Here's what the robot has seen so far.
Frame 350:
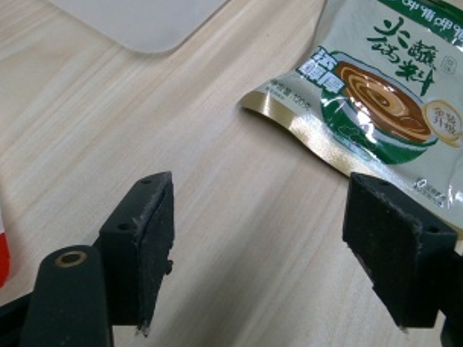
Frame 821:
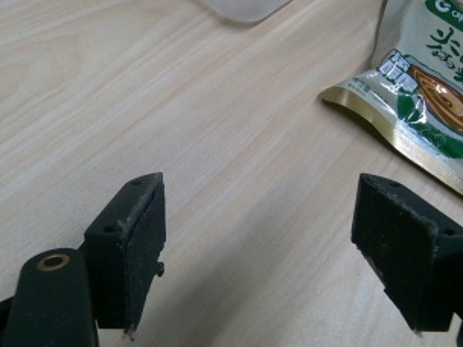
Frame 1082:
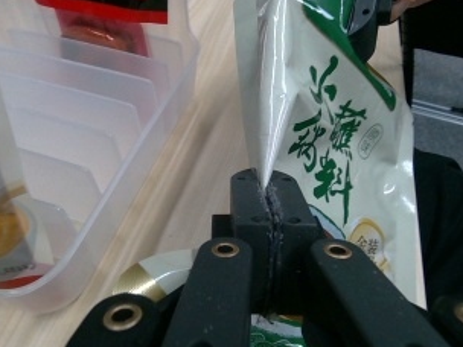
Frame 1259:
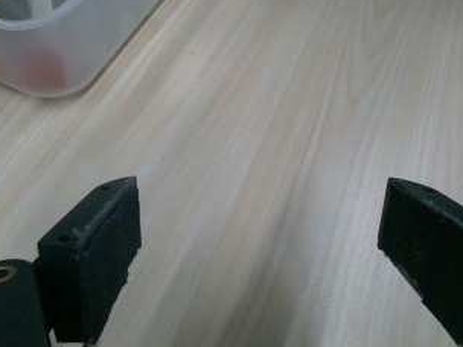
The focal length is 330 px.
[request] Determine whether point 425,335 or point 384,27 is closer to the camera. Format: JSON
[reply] {"answer": "point 425,335"}
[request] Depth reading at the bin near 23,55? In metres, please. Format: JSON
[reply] {"answer_m": 0.126}
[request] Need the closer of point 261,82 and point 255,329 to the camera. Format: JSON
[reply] {"answer": "point 255,329"}
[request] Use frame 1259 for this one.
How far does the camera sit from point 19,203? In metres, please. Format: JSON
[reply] {"answer_m": 0.138}
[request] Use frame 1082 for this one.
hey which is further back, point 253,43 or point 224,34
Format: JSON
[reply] {"answer": "point 224,34"}
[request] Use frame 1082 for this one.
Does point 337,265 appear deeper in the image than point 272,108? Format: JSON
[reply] {"answer": false}
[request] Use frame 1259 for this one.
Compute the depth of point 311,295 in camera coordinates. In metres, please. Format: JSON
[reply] {"answer_m": 0.133}
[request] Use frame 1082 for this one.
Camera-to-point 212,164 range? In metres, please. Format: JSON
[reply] {"answer_m": 0.254}
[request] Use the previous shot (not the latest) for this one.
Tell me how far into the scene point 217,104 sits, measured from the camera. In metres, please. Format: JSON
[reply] {"answer_m": 0.300}
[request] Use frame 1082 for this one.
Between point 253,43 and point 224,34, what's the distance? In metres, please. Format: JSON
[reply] {"answer_m": 0.297}
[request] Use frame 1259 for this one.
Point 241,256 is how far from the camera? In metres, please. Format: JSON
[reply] {"answer_m": 0.138}
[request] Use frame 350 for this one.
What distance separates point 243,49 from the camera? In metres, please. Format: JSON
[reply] {"answer_m": 0.196}
